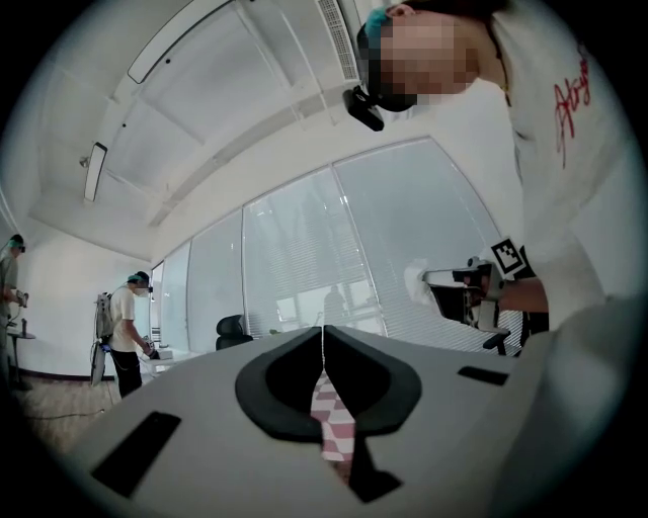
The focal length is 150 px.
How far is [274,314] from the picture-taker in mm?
1185

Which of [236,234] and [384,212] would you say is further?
[236,234]

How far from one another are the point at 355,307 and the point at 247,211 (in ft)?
4.929

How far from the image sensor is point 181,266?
179.5 centimetres

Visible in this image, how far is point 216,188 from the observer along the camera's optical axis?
1974 mm

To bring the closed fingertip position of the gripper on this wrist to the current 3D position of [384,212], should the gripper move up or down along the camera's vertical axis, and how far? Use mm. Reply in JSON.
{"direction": "up", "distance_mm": 396}

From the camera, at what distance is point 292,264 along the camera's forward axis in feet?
4.112

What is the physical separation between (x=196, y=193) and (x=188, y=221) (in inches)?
22.55

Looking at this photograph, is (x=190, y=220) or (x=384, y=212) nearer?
(x=384, y=212)

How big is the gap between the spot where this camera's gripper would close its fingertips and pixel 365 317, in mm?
982

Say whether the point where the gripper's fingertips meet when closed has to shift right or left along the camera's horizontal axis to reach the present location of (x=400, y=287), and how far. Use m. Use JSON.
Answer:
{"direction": "right", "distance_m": 0.515}

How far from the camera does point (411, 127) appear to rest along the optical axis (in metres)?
1.257

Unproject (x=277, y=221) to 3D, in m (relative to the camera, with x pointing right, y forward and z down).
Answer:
(-0.437, 1.422, -0.341)

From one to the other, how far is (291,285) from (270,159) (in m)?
1.631

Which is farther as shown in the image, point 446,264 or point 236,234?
point 236,234

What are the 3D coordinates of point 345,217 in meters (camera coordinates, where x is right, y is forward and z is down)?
(0.184, 1.224, -0.324)

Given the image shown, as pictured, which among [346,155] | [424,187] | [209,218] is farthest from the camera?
[209,218]

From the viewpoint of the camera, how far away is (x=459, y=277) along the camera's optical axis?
204 mm

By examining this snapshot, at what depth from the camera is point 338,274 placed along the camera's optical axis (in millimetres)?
1118

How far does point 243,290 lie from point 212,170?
2289 millimetres

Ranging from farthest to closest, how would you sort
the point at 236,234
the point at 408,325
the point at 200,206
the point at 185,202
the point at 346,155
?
the point at 185,202, the point at 200,206, the point at 236,234, the point at 346,155, the point at 408,325

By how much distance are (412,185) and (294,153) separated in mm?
1371

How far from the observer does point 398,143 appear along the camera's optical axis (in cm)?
126.2

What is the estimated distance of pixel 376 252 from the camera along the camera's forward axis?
1.078 meters

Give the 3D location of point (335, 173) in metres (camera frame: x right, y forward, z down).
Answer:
(0.120, 1.374, -0.805)

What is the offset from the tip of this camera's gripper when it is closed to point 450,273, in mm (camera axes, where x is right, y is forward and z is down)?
(207, 106, -24)

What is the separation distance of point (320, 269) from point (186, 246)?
7.198 ft
